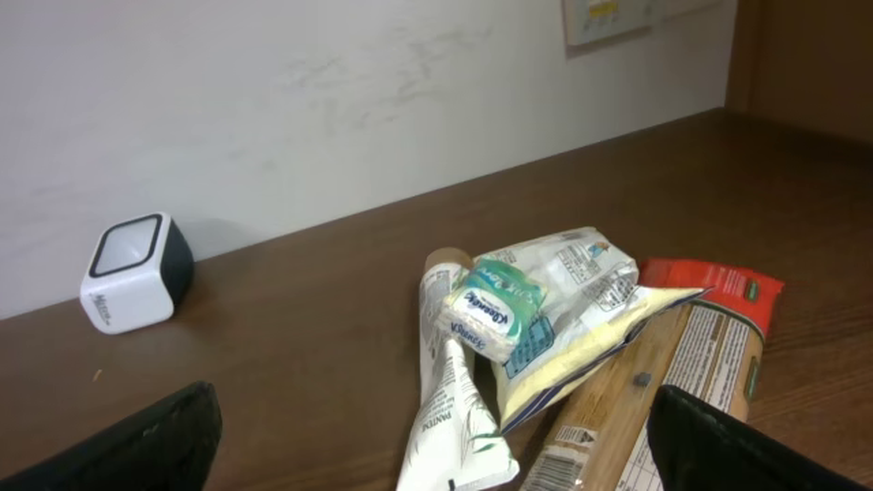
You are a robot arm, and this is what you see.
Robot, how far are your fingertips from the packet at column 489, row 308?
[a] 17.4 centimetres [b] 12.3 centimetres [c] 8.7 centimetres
[a]
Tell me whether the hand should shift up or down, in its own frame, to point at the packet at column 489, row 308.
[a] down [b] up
[a]
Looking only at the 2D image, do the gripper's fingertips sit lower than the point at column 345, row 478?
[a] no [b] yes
[a]
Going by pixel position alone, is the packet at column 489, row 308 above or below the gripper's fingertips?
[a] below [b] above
[b]
